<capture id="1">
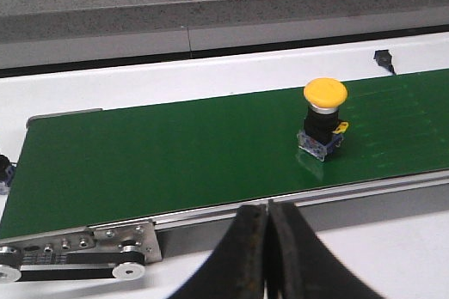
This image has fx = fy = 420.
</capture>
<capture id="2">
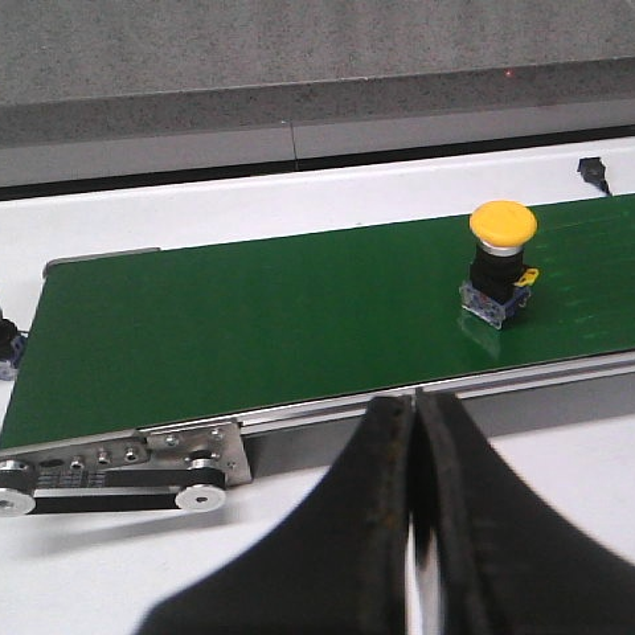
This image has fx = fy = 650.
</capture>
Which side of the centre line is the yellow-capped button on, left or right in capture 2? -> right
